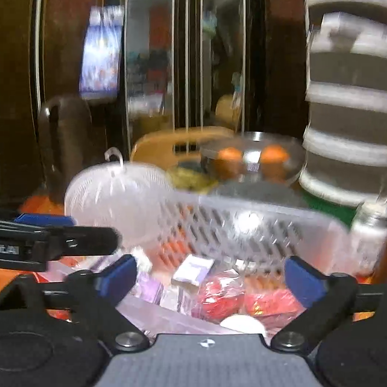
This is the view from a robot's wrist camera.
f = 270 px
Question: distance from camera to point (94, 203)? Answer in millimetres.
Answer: Measured from the camera, point (94, 203) is 429 mm away.

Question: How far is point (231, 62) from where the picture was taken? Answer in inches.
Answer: The z-distance from the camera to point (231, 62) is 43.7 in.

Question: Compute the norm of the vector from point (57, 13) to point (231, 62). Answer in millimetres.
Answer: The segment joining point (57, 13) and point (231, 62) has a length of 804 mm.

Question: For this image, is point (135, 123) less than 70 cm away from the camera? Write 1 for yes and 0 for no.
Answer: 0

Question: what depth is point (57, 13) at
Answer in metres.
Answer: The camera is separated from point (57, 13) by 0.852 m.

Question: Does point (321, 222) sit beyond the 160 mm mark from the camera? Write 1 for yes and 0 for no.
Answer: 1

